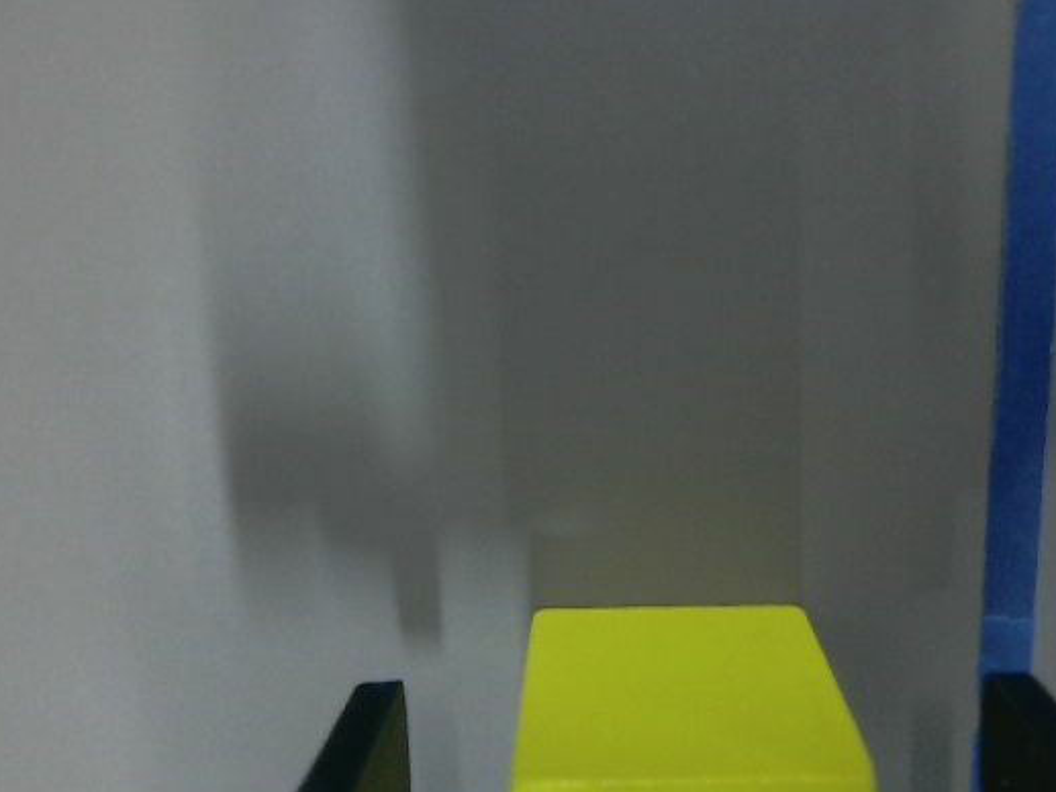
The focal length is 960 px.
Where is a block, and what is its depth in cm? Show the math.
Pixel: (679, 723)
Endpoints: (519, 725), (854, 725)
Apparent span = 854 - 519 = 335 px
Actual span ~ 4.9 cm
Depth = focal length * actual span / apparent span = 960 * 4.9 / 335 = 14.0 cm
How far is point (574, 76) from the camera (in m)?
0.15
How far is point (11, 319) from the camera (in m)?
0.16
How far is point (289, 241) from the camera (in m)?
0.16
